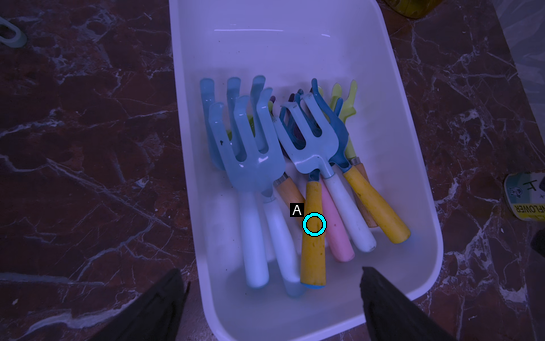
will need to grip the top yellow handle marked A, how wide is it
roughly 0.023 metres
